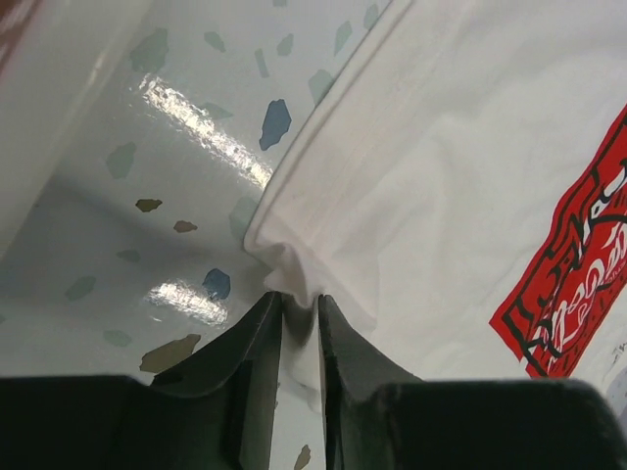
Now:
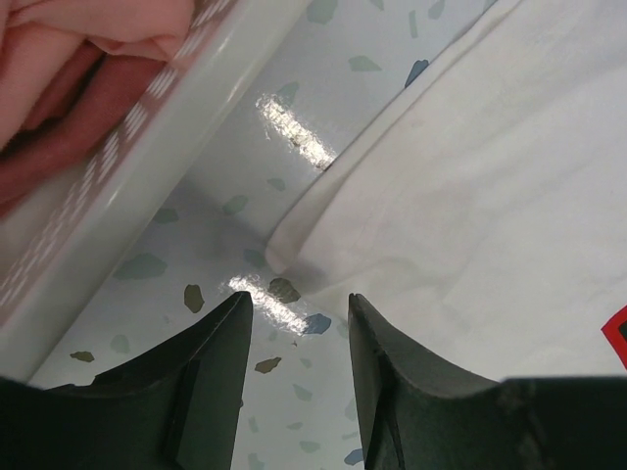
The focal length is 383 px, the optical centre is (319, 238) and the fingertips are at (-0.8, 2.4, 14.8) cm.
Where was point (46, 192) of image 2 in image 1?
out of view
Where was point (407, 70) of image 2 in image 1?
[261, 112]
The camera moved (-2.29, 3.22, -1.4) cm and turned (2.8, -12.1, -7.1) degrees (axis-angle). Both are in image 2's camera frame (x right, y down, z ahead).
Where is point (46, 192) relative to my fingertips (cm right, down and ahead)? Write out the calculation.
Match in image 1: out of view, so can't triangulate
Estimated depth ≈ 12.9 cm
Right of the camera = (x − centre x) × depth ÷ focal length = (46 − 319) × 12.9 ÷ 383 = -9.2 cm
Down from the camera = (y − centre y) × depth ÷ focal length = (192 − 238) × 12.9 ÷ 383 = -1.5 cm
Offset = (right, down, depth) − fingertips = (-9.2, -1.5, 12.9) − (-0.8, 2.4, 14.8) = (-8.4, -3.9, -1.9) cm
Would closing now pinch that exact spot? no
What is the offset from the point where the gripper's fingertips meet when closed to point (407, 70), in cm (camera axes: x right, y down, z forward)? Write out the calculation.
Match in image 1: (261, 112)
Lens distortion: small
Corrected for the turn = (261, 112) rotated by (-2.8, 12.1, 7.1) degrees = (357, 132)
Parallax in y = 132 − 70 = 62 px
Pixels from centre = 132 − 238 = -106 px
Depth = (focal length × move down − pixels from centre × move ahead) ÷ parallax = (383 × 3.22 − (-106) × (-1.4)) ÷ 62 = (1233.26 − 148.4) ÷ 62 = 1084.86 ÷ 62 = 17.5 cm
Right of the camera = (x − centre x) × depth ÷ focal length = (407 − 319) × 17.5 ÷ 383 = 4.0 cm
Down from the camera = (y − centre y) × depth ÷ focal length = (70 − 238) × 17.5 ÷ 383 = -7.7 cm
Offset = (right, down, depth) − fingertips = (4.0, -7.7, 17.5) − (-0.8, 2.4, 14.8) = (4.8, -10.1, 2.7) cm
Would closing now pinch that exact spot? no
